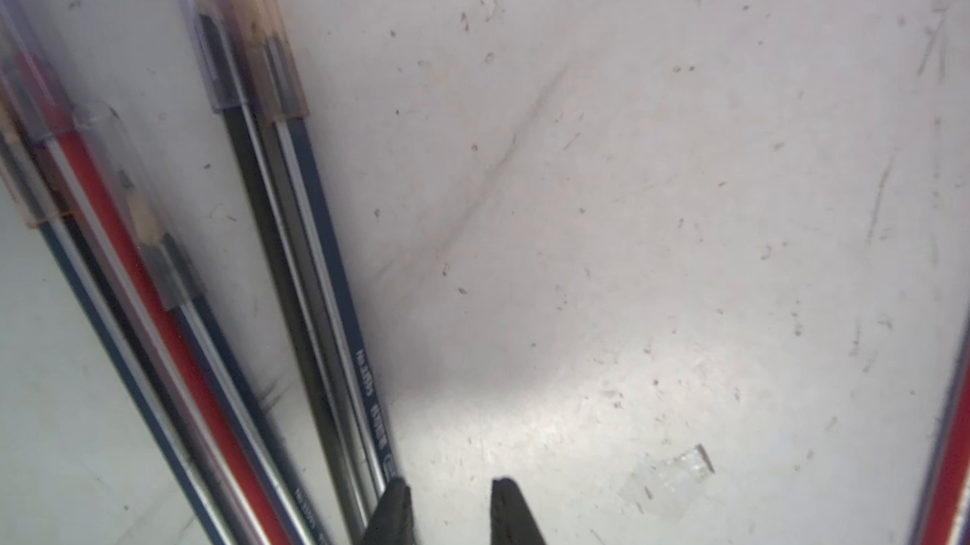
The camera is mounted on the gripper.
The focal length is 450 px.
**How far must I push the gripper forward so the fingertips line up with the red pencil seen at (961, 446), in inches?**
0.8 in

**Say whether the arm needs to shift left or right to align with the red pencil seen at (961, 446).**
Right

